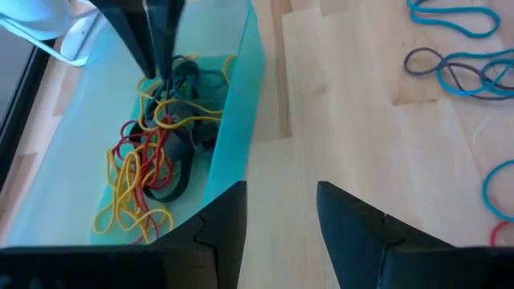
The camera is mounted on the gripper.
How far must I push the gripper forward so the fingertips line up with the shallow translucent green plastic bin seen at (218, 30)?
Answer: 205 millimeters
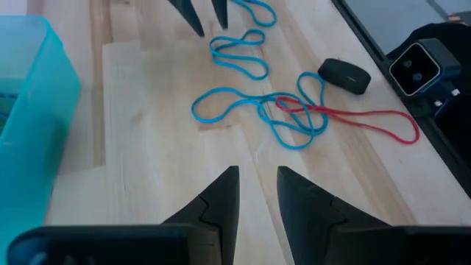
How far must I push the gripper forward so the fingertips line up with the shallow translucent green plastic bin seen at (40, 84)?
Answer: 89 millimeters
